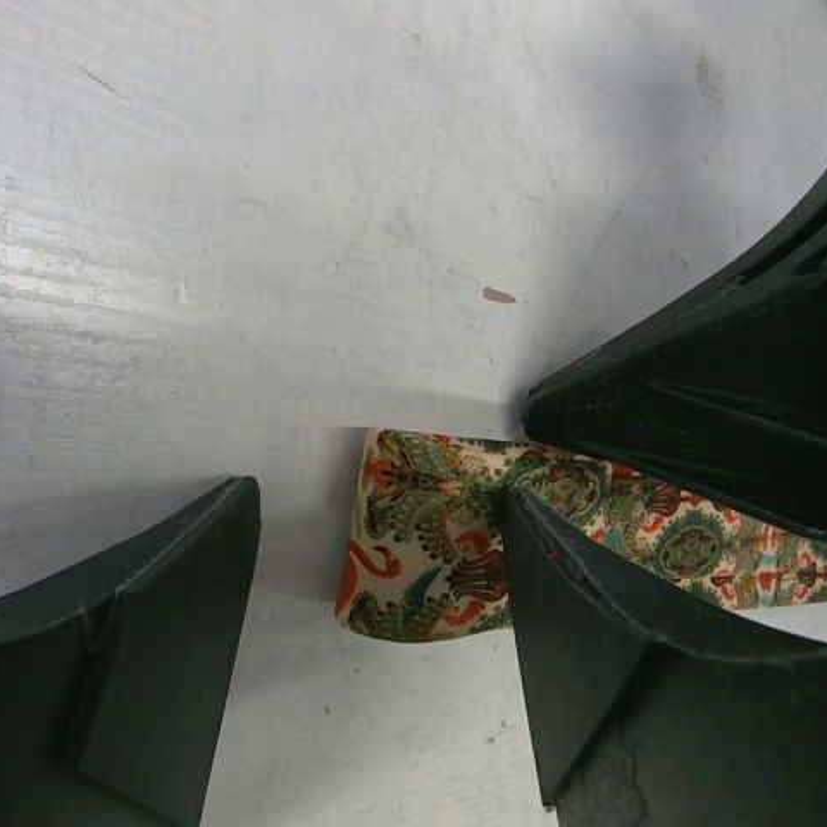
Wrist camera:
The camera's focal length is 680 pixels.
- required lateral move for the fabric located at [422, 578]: right
